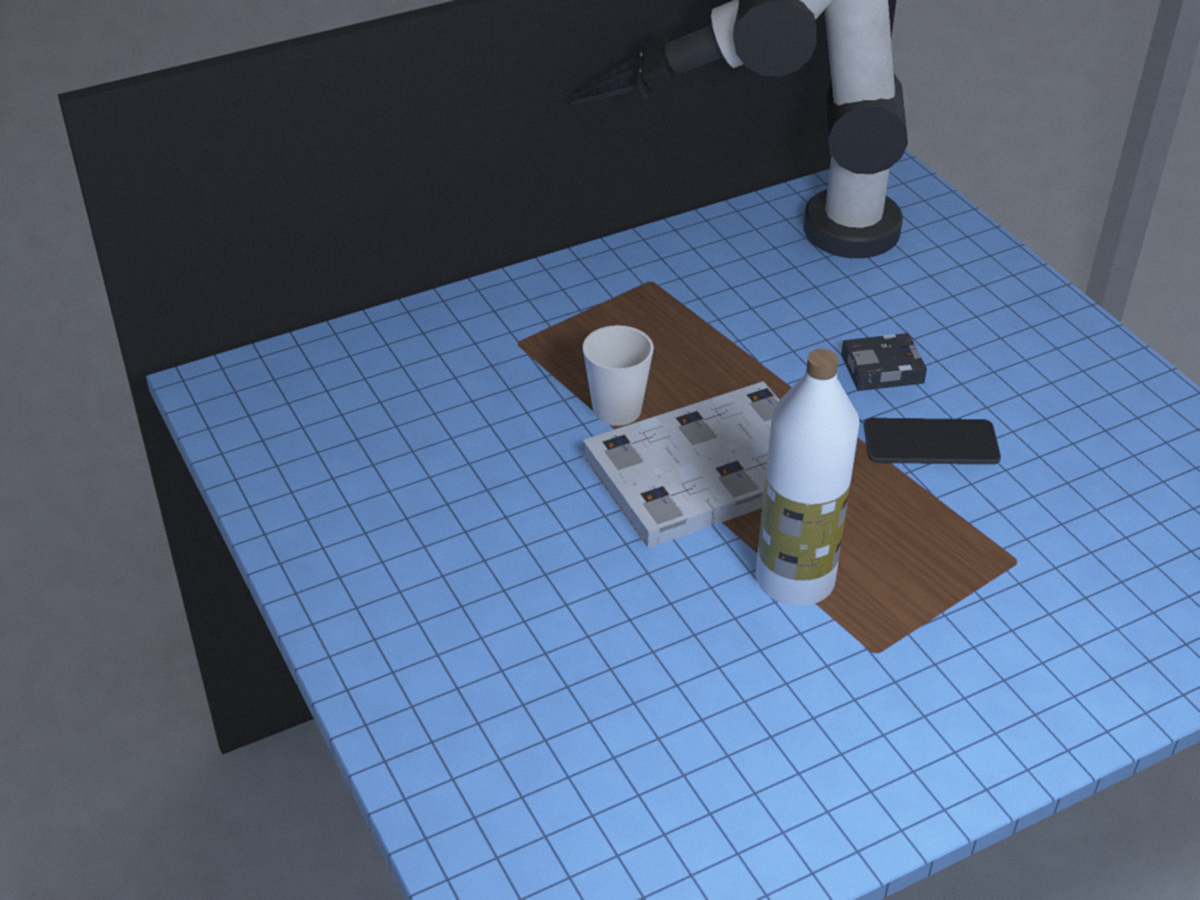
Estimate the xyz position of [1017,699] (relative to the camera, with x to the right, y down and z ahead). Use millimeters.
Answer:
(430, 257, 1680)

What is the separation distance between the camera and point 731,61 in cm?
207.8

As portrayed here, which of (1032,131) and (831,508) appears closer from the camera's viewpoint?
(831,508)

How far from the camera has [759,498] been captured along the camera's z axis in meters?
1.871

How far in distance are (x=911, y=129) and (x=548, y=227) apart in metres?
2.058

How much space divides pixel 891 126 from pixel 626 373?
0.515 m

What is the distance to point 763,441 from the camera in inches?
75.93

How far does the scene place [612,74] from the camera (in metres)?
2.175

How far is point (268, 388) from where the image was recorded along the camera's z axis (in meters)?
2.036

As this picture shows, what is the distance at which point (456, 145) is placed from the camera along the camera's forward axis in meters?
2.162

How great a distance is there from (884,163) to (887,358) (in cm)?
28.3

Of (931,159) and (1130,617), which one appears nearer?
(1130,617)

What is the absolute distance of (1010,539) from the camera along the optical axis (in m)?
1.850

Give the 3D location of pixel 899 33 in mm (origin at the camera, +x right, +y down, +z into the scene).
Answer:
(825, -1147, 4496)

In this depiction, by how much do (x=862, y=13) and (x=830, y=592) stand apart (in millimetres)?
742

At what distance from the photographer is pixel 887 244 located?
2.243 metres

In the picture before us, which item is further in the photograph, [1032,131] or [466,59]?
[1032,131]
